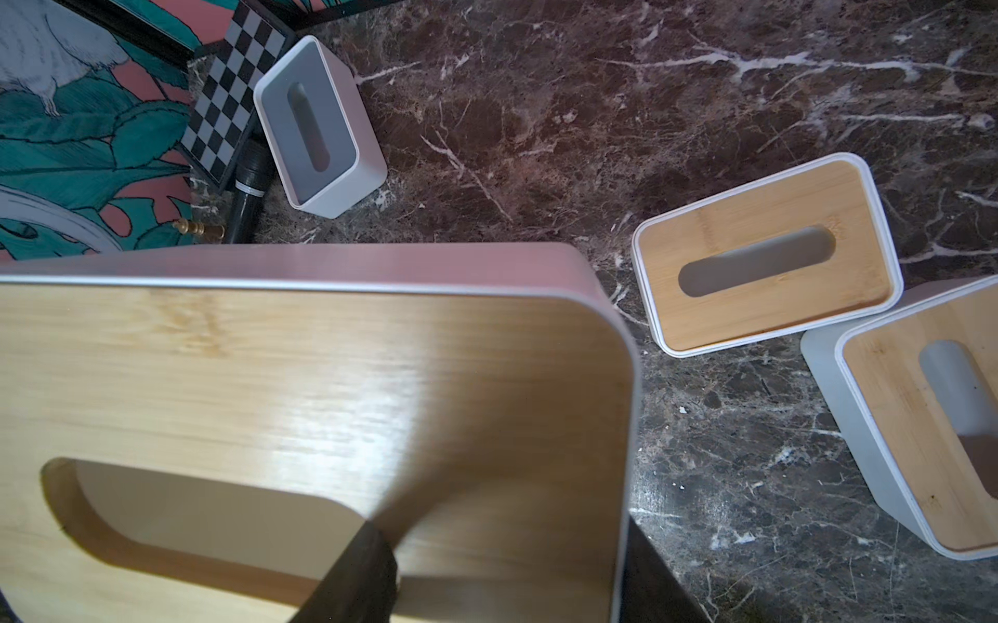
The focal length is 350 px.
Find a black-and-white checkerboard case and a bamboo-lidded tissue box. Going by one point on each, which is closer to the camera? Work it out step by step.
Black-and-white checkerboard case: at (223, 122), depth ≈ 52.7 cm
Bamboo-lidded tissue box: at (774, 258), depth ≈ 29.9 cm
Comparison: 29.9 < 52.7
Answer: bamboo-lidded tissue box
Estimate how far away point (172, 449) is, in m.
0.085
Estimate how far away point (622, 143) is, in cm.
38.6
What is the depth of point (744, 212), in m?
0.303
